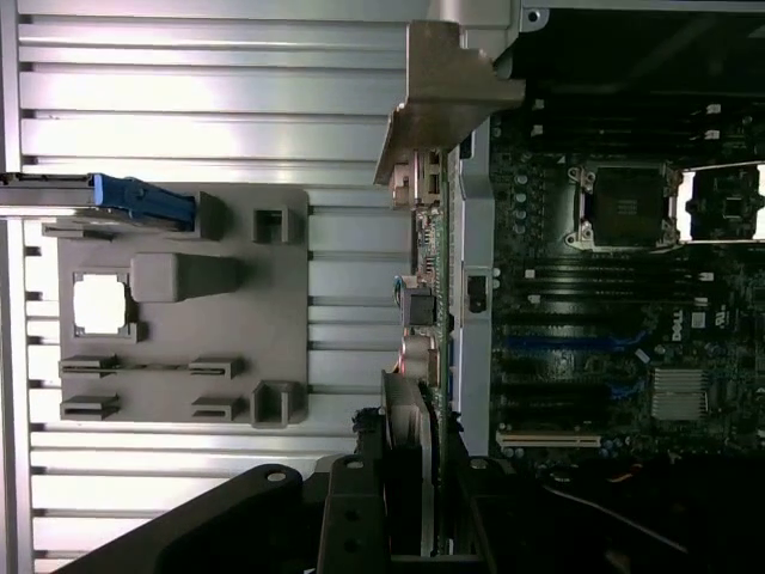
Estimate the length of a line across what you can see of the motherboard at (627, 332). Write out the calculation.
Physical size ≈ 30.9 cm
Opposite edges: (627, 98), (628, 459)
Size in the image = √((628 − 627)² + (459 − 98)²) = 361 px
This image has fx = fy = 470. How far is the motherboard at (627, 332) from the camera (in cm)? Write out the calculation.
Depth = focal length × physical size / size in the image = 470 × 30.9 / 361 = 40.2 cm
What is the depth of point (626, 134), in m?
0.39
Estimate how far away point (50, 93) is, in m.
0.41
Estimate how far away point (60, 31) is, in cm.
40.8
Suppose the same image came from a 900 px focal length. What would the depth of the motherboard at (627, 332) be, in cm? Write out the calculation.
Depth = focal length × physical size / size in the image = 900 × 30.9 / 361 = 77.0 cm
